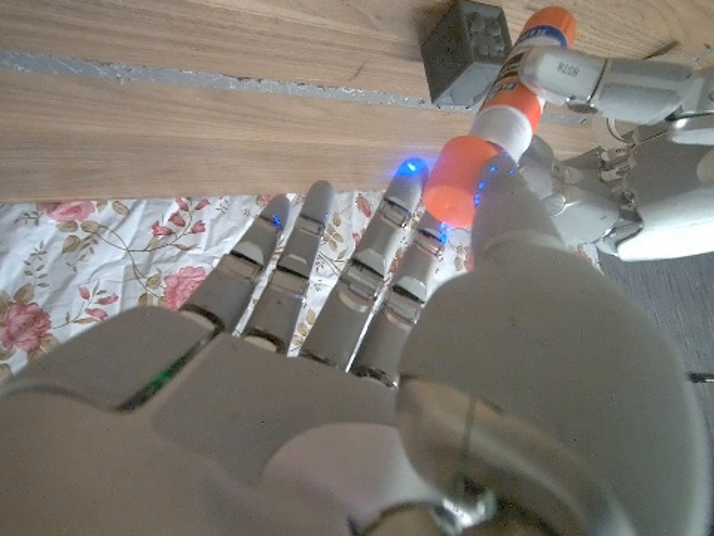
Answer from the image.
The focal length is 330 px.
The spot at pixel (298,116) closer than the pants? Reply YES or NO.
not found
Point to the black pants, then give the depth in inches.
can't see any black pants
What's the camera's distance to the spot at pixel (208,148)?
~15.7 inches
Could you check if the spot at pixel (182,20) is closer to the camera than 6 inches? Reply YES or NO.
NO
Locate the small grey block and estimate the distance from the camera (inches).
(463,52), 11.3 inches
